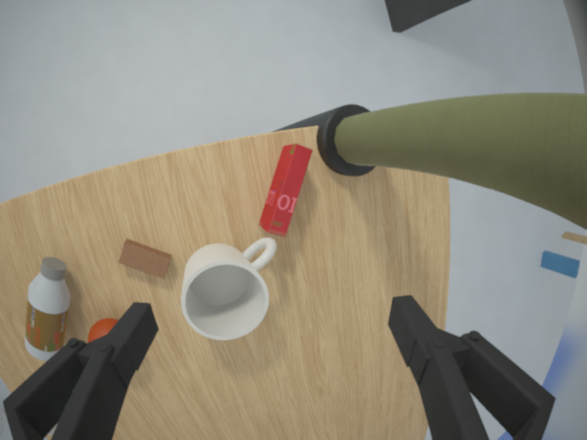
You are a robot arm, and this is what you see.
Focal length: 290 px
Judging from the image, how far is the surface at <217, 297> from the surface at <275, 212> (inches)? 5.0 in
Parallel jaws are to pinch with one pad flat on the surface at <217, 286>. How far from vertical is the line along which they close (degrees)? 0 degrees
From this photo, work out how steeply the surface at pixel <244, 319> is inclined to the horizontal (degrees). 88 degrees
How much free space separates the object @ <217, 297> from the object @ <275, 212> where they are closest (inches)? 0.2 in
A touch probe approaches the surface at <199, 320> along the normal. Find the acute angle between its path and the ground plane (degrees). 2 degrees
